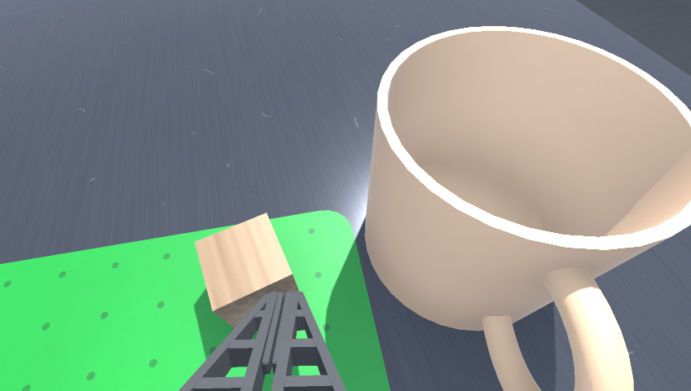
- Between pixel <332, 221> and the cube at <243, 267>, which is nearer the lens? Return JSON.
- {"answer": "cube at <243, 267>"}
- Would you say the mug at <530, 168> is behind pixel <294, 100>, depth-wise, from the camera's view? Return JSON.
- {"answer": false}
- The cube at <243, 267> is how far from the mug at <530, 168>? Measure in cm. Return JSON.
- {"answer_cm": 13.6}
- Pixel <487, 202> closer than pixel <168, 332>? Return JSON.
- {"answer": false}
- Is it the case that pixel <475, 1> is closer to the camera than pixel <1, 206>? Return JSON.
- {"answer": false}
- distance from pixel <332, 221> to pixel <475, 1>? Measure in cm. Return JSON.
- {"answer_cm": 26.2}
- From this vantage point, how far off is pixel <440, 100>? Measure in cm. Return JSON.
- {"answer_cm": 13.9}
